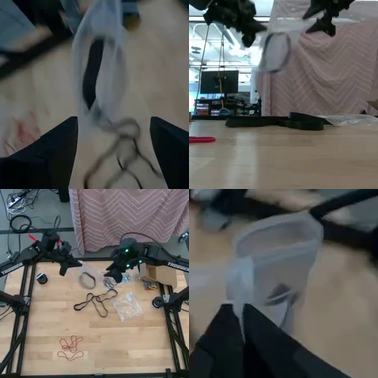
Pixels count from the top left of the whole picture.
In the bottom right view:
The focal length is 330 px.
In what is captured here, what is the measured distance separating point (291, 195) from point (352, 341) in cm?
40.8

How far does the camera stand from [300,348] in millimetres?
78

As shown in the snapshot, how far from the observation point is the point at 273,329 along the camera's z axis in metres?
0.088

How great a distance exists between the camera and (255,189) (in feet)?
2.512

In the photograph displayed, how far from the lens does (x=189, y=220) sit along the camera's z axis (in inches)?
23.46

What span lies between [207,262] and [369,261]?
0.420 m

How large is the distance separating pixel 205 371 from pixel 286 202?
29.44 inches

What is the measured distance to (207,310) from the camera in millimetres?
479

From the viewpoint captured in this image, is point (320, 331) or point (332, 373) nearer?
point (332, 373)

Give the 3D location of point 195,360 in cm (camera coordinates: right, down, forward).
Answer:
(-1.8, 1.6, 6.7)

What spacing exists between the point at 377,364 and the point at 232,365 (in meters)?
0.554

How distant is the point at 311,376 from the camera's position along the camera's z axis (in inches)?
2.56

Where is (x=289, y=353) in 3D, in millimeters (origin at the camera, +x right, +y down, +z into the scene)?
(1, 15, 74)

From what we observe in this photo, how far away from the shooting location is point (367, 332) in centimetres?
62.8

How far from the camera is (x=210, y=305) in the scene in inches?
19.21
